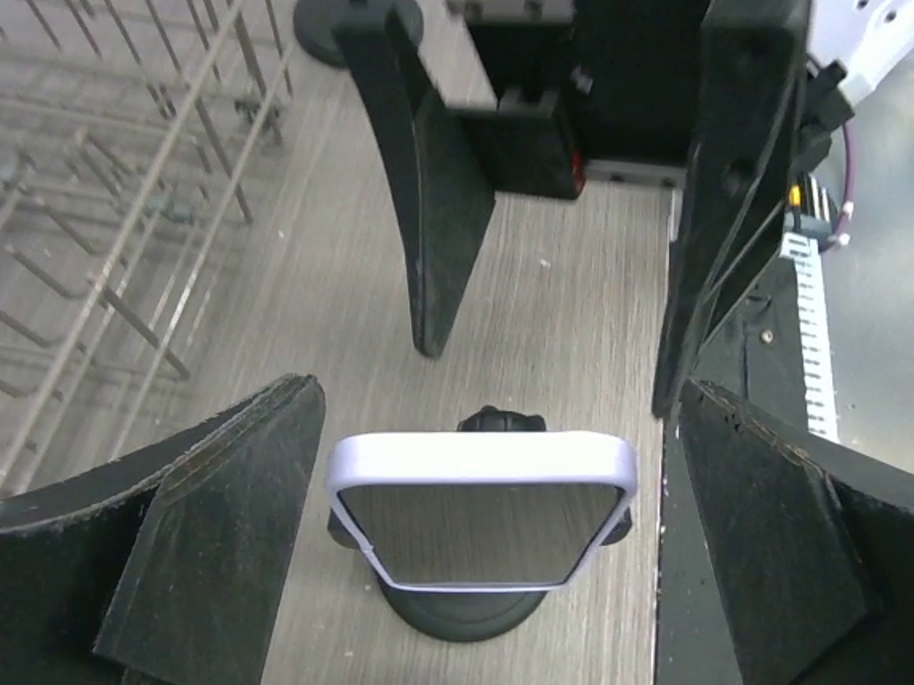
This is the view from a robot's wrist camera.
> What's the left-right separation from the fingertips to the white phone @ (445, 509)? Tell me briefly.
Looks like 0.6 inches left.
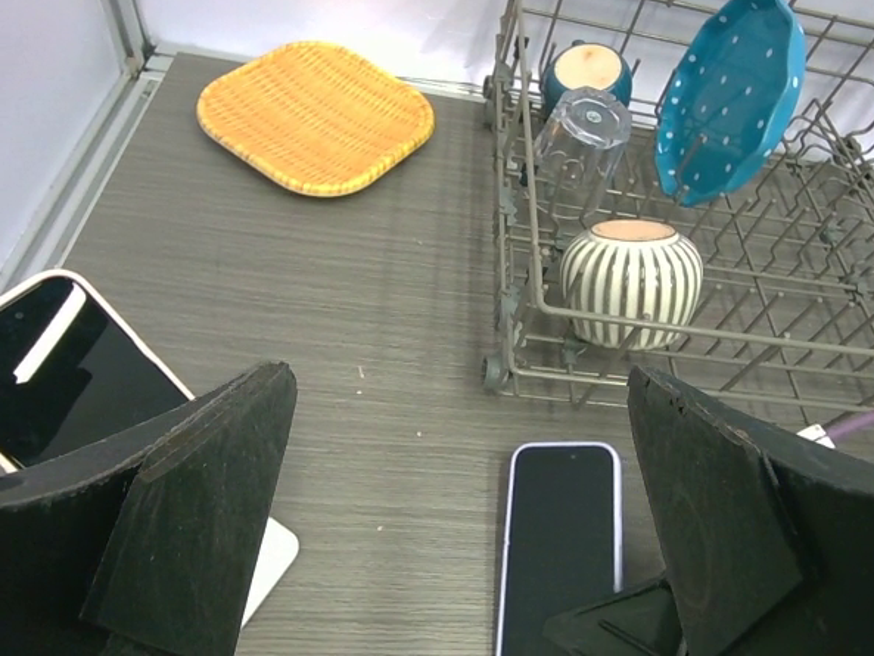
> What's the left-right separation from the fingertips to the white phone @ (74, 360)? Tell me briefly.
Looks like 7.0 inches left.
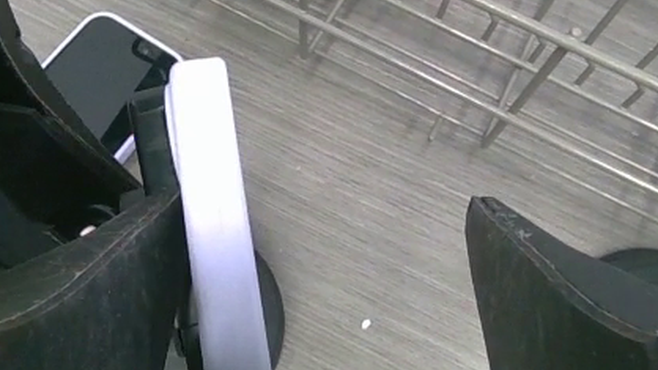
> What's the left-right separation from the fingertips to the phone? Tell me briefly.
Looks like 5.3 inches left.
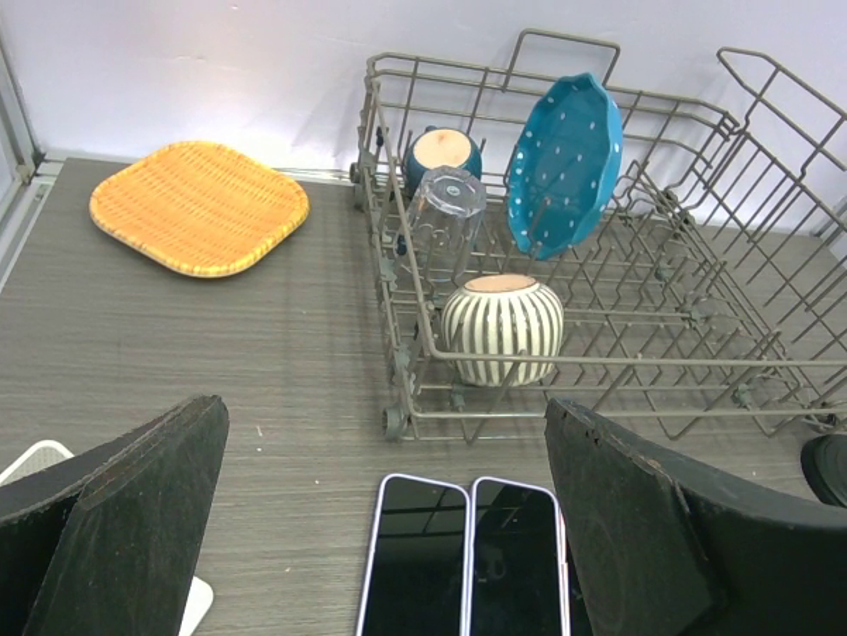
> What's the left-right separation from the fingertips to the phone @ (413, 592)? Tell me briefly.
Looks like 0.6 inches right.
